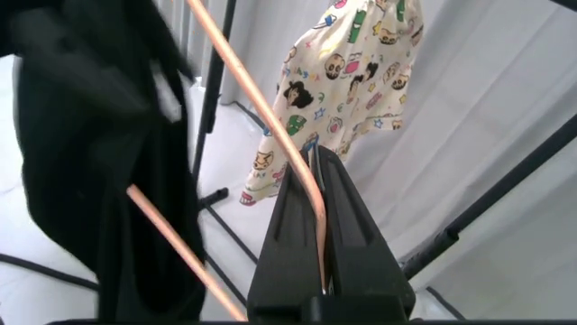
Who's farther from the camera here, the point at (466, 238) or the point at (238, 135)?
(A) the point at (238, 135)
(B) the point at (466, 238)
-> A
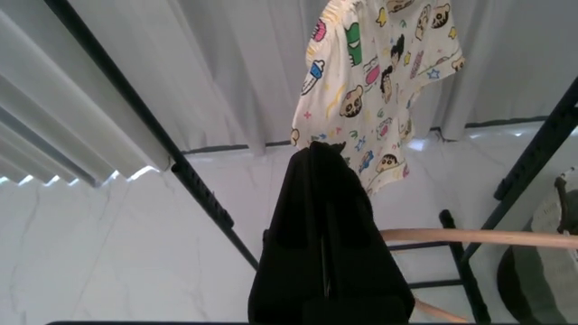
Who's farther from the camera here, the point at (172, 27) or the point at (108, 240)?
(A) the point at (172, 27)
(B) the point at (108, 240)
-> B
